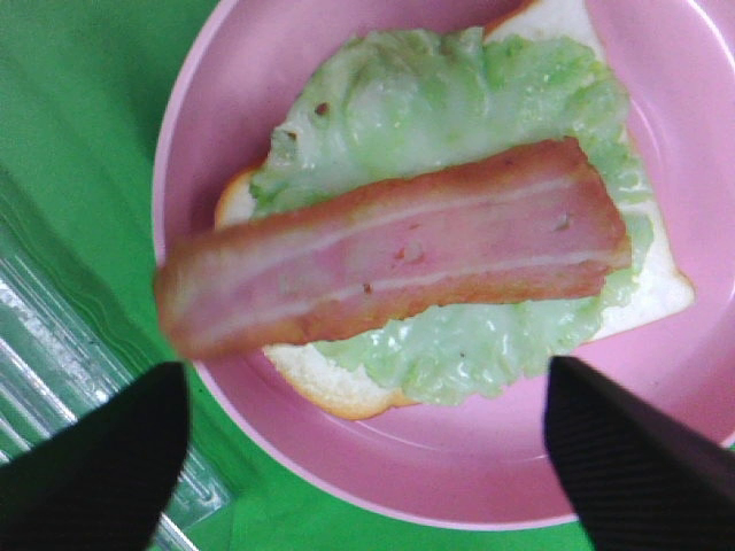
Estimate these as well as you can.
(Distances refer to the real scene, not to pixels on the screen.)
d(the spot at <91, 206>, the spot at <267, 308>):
9 centimeters
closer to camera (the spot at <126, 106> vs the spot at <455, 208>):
the spot at <455, 208>
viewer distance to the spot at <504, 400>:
22 centimeters
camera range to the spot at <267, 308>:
15 centimeters
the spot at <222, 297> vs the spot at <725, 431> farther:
the spot at <725, 431>
